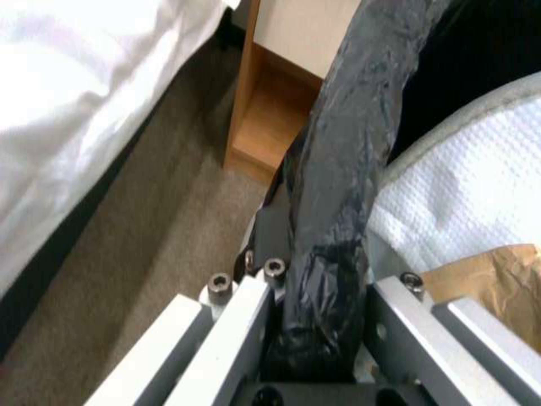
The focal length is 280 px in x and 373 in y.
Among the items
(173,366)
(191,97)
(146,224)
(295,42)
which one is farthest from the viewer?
(191,97)

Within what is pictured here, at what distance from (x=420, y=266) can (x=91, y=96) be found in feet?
0.745

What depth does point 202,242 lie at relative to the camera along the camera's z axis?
0.591 metres

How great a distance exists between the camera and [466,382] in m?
0.056

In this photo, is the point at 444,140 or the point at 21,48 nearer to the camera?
the point at 21,48

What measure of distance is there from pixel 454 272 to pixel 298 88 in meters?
0.716

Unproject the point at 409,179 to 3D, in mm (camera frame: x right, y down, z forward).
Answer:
(93, -11, 183)

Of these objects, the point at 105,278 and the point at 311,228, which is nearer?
the point at 311,228

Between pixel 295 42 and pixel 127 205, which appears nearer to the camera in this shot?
pixel 295 42

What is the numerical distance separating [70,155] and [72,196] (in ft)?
0.083

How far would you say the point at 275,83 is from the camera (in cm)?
80.0

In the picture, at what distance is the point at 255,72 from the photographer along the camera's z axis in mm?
657

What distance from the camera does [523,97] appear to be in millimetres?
147

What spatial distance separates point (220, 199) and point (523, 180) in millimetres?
561

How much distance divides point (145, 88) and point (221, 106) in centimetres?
58.0

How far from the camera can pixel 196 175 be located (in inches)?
26.02

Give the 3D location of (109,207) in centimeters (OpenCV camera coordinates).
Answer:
(-33.3, 0.8, 56.7)

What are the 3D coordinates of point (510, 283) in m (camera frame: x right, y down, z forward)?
(0.129, 0.033, 0.148)

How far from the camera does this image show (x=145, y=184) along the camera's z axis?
612 millimetres

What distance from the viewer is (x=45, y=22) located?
133mm

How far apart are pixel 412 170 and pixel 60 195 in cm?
22.7

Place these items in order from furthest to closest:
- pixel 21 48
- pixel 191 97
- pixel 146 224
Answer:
pixel 191 97
pixel 146 224
pixel 21 48

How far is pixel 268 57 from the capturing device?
822mm
